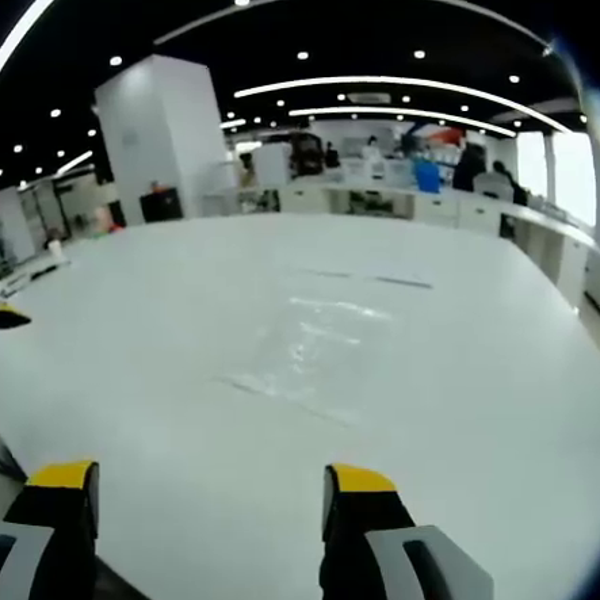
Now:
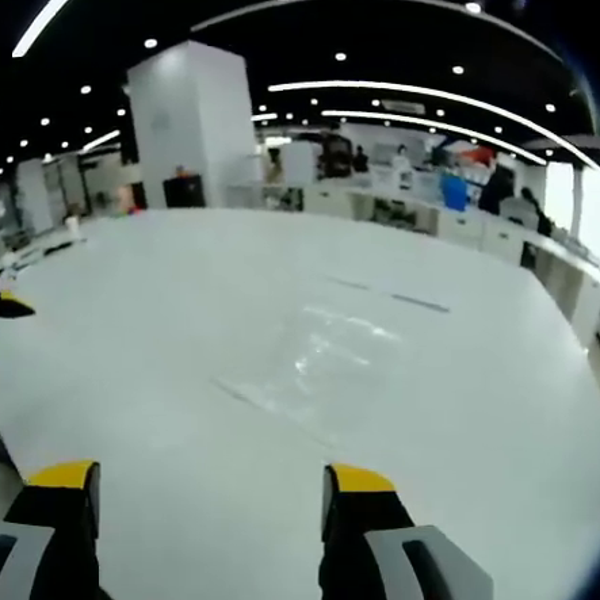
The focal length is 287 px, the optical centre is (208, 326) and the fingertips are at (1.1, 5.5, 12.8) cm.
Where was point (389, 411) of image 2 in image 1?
[384, 383]
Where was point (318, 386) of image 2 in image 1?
[314, 368]
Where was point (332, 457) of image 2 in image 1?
[334, 430]
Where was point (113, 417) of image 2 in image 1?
[117, 418]
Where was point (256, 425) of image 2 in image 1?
[258, 411]
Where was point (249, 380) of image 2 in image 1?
[244, 371]
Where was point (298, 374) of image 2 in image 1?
[294, 360]
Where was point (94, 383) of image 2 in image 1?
[95, 389]
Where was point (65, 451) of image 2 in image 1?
[68, 455]
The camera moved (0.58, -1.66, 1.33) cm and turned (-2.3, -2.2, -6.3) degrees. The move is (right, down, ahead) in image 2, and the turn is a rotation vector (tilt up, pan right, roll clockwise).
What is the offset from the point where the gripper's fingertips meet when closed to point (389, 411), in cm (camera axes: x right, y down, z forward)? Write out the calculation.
Match in image 1: (384, 383)
Lens distortion: too large to triangulate
Depth ≈ 25.0 cm
Right of the camera ≈ 19.1 cm
Down from the camera ≈ 8.9 cm
From the fingertips = (right, down, depth) − fingertips = (19.1, 8.9, 25.0) − (1.1, 5.5, 12.8) = (18.0, 3.4, 12.2) cm
If I closed now, would that point be between the fingertips? no
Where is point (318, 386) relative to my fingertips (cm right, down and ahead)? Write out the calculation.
Match in image 1: (314, 368)
Lens distortion: too large to triangulate
Depth ≈ 29.8 cm
Right of the camera ≈ 12.3 cm
Down from the camera ≈ 6.7 cm
From the fingertips = (right, down, depth) − fingertips = (12.3, 6.7, 29.8) − (1.1, 5.5, 12.8) = (11.2, 1.2, 17.0) cm
If I closed now, would that point be between the fingertips? no
